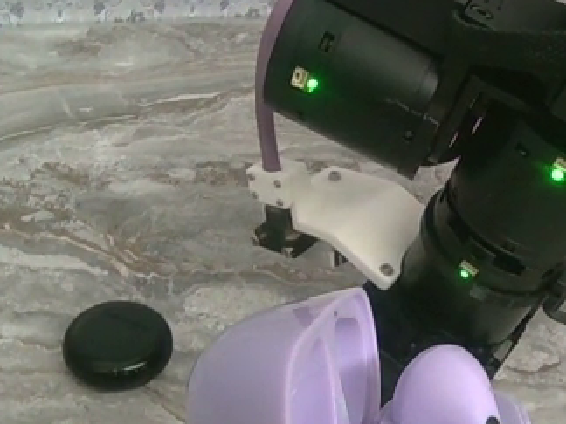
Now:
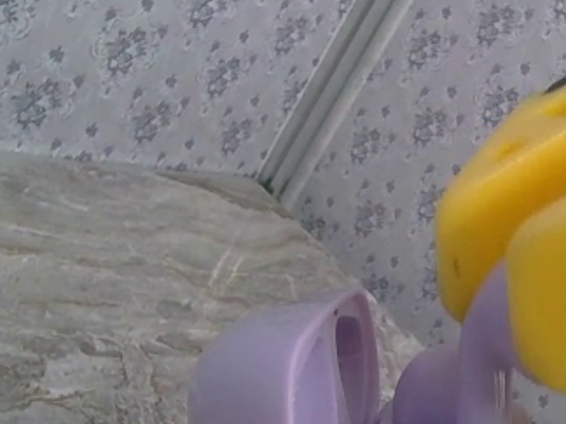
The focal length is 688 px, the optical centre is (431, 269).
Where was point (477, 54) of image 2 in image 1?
out of view
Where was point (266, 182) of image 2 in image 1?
hidden
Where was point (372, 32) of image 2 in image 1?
out of view
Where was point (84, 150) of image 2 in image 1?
hidden
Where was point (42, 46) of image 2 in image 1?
out of view
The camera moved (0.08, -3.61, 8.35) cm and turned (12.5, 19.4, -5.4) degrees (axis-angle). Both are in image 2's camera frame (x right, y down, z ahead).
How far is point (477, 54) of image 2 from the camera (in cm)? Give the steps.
Same point in image 1: out of view, so can't triangulate
Depth: about 74.1 cm
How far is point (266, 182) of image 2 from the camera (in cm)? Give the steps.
Same point in image 1: hidden, so can't triangulate
Depth: about 85.5 cm
